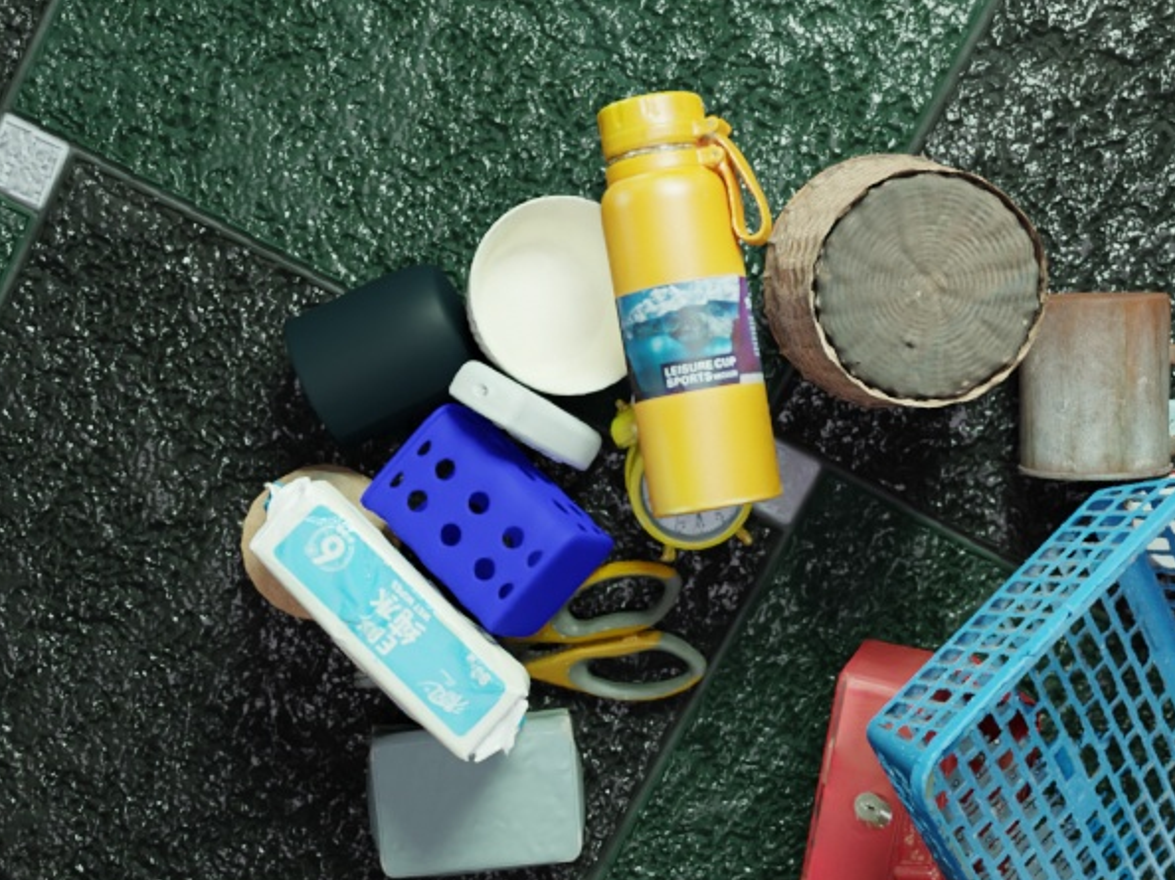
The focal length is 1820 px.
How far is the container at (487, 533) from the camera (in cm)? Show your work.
Endpoints: (401, 446), (566, 605)
Real size ≈ 13.6 cm
Size in pixels = √((566 − 401)² + (605 − 446)²) = 229 px
Distance from the camera = focal length × real size ÷ size in pixels = 1820 × 13.6 ÷ 229 = 108.1 cm
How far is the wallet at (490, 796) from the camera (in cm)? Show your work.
Endpoints: (368, 790), (583, 790)
Real size ≈ 13.4 cm
Size in pixels = 583 − 368 = 215 px
Distance from the camera = focal length × real size ÷ size in pixels = 1820 × 13.4 ÷ 215 = 113.4 cm
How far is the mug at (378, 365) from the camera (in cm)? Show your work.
Endpoints: (301, 388), (465, 317)
Real size ≈ 10.7 cm
Size in pixels = √((465 − 301)² + (388 − 317)²) = 179 px
Distance from the camera = focal length × real size ÷ size in pixels = 1820 × 10.7 ÷ 179 = 108.8 cm
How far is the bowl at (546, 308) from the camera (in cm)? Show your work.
Endpoints: (553, 195), (553, 397)
Real size ≈ 11.9 cm
Size in pixels = 397 − 195 = 202 px
Distance from the camera = focal length × real size ÷ size in pixels = 1820 × 11.9 ÷ 202 = 107.2 cm
